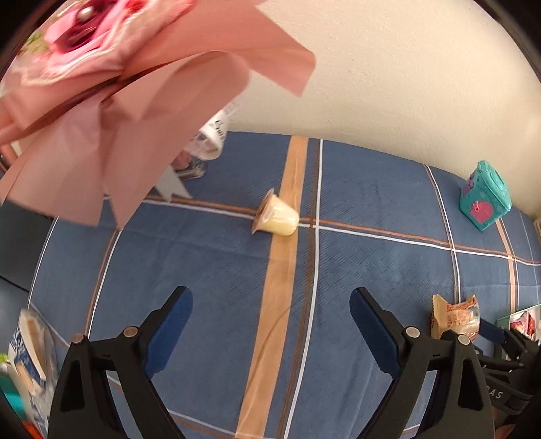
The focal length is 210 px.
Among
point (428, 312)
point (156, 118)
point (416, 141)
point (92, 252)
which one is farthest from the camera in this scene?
point (416, 141)

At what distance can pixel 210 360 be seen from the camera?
0.151 m

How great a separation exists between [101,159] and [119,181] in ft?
0.092

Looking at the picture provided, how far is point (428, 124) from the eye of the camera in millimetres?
243

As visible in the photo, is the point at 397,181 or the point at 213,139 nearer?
the point at 213,139

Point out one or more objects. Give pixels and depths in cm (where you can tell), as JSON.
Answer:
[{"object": "pink flower bouquet", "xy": [112, 88]}, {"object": "small yellow jelly cup", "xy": [277, 218], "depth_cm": 19.2}, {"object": "blue-white packet", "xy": [29, 351]}]

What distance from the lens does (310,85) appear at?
246 millimetres

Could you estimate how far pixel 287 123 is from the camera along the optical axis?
11.93 inches

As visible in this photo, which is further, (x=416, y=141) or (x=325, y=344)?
(x=416, y=141)

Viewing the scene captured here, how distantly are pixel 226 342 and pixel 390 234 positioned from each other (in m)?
0.203

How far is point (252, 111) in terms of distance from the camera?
29.2 centimetres

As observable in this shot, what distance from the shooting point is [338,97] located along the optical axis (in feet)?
0.833

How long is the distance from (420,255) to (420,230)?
0.114 feet

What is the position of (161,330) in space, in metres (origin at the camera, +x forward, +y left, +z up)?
(0.070, 0.044, -0.040)

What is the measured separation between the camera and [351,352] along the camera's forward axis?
0.503ft

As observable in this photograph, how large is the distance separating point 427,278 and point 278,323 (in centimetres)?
17.3

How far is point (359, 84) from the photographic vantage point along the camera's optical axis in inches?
8.98

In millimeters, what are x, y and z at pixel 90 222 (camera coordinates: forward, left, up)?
(123, 146, 8)
